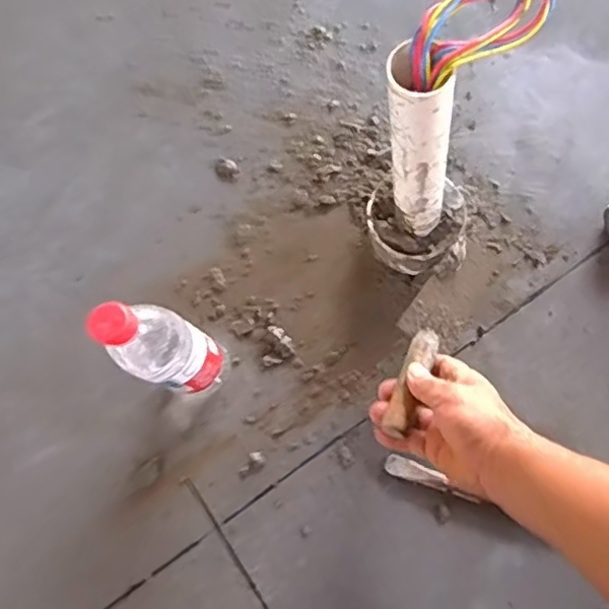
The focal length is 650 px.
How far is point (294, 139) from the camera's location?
31.36 inches

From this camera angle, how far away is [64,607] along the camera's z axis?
27.59 inches

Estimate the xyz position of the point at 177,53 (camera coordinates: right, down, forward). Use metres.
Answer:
(-0.157, -0.320, 0.852)

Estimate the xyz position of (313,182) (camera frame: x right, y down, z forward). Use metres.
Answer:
(0.013, -0.146, 0.779)

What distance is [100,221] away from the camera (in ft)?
2.663

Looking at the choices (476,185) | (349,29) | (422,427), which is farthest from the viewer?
(349,29)

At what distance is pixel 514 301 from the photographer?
2.295 feet

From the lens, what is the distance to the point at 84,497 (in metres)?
0.723

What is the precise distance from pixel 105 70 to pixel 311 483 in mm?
568

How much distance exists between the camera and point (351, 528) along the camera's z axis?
669mm

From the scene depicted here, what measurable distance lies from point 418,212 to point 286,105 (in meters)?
0.264

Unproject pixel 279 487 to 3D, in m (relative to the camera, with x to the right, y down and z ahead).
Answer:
(-0.022, 0.189, 0.695)

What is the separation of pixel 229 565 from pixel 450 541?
22.1 cm

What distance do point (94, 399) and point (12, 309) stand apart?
144 millimetres

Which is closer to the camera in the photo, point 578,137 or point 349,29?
point 578,137

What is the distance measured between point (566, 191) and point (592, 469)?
404 mm

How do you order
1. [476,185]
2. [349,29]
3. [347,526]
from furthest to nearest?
[349,29]
[476,185]
[347,526]

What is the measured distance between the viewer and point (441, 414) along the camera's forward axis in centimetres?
51.6

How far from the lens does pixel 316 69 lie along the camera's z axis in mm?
826

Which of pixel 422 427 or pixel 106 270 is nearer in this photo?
pixel 422 427

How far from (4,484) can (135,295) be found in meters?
0.230

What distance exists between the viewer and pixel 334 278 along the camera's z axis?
750 millimetres

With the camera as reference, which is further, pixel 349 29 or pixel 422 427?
pixel 349 29
